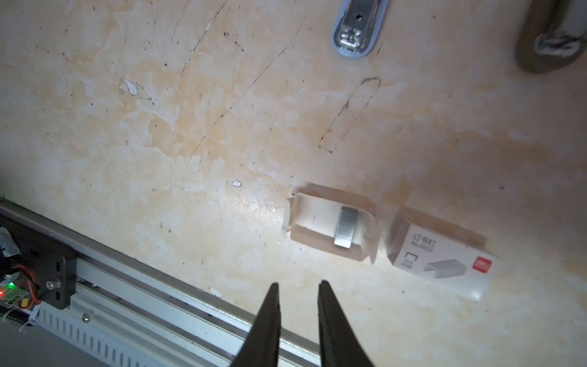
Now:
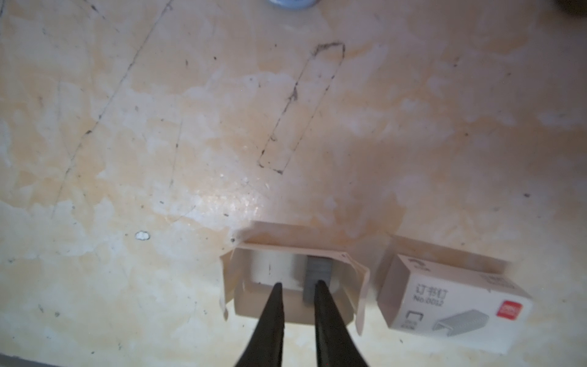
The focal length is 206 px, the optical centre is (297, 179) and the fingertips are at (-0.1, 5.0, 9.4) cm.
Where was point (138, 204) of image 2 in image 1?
[239, 163]
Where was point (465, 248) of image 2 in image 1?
[455, 222]
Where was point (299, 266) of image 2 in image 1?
[335, 217]
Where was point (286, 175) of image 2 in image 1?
[334, 154]
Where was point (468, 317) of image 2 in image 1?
[450, 264]
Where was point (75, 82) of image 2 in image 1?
[222, 87]
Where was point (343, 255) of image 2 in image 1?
[366, 211]
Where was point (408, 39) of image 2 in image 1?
[421, 79]
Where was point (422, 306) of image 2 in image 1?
[417, 250]
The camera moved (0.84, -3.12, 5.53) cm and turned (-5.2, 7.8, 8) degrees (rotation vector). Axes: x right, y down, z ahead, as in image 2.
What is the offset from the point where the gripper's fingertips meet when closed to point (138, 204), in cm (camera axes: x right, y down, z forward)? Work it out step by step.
Match in image 1: (239, 163)
Lens distortion: small
With the camera's turn undone = (239, 163) rotated by (5.2, -7.8, -8) degrees = (203, 154)
Disparity in x = 203 - 138 = 65 px
Pixels from centre = 203 - 297 = -94 px
Depth = (focal length * move right - pixels from centre * move ahead) / disparity = (206 * 0.84 - (-94) * 5.53) / 65 = (173.04 - (-519.82)) / 65 = 692.86 / 65 = 10.7 cm
Right of the camera = (x - centre x) * depth / focal length = (138 - 297) * 10.7 / 206 = -8.3 cm
Down from the camera = (y - centre y) * depth / focal length = (204 - 179) * 10.7 / 206 = 1.3 cm
Offset = (right, down, depth) - fingertips = (-8.3, 1.3, 10.7) - (-0.1, 5.0, 9.4) = (-8.2, -3.7, 1.3) cm
Between the fingers? no
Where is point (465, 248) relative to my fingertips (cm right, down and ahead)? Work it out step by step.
Match in image 1: (455, 222)
Lens distortion: small
With the camera's turn undone = (455, 222) rotated by (5.2, -7.8, -8) degrees = (416, 182)
Disparity in y = 182 - 248 = -66 px
Pixels from centre = 182 - 179 = 3 px
Depth = (focal length * move down - pixels from centre * move ahead) / disparity = (206 * (-3.12) - 3 * 5.53) / (-66) = (-642.72 - 16.59) / (-66) = -659.31 / (-66) = 10.0 cm
Right of the camera: about 8.2 cm
Down from the camera: about 3.2 cm
Offset = (right, down, depth) - fingertips = (8.2, 3.2, 10.0) - (-0.1, 5.0, 9.4) = (8.3, -1.8, 0.6) cm
Between the fingers? no
